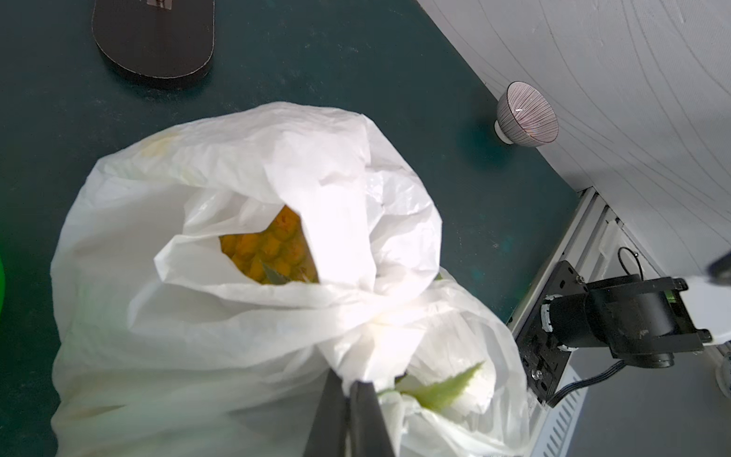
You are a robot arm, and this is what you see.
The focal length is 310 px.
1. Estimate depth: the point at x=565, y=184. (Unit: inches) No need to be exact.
24 in
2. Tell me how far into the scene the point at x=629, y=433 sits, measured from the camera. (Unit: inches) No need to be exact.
18 in
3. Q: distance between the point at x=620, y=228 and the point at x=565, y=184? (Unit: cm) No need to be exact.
14 cm
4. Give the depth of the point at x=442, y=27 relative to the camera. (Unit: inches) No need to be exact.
25 in
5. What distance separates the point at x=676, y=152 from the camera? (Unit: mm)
525 mm
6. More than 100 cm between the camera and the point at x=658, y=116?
No
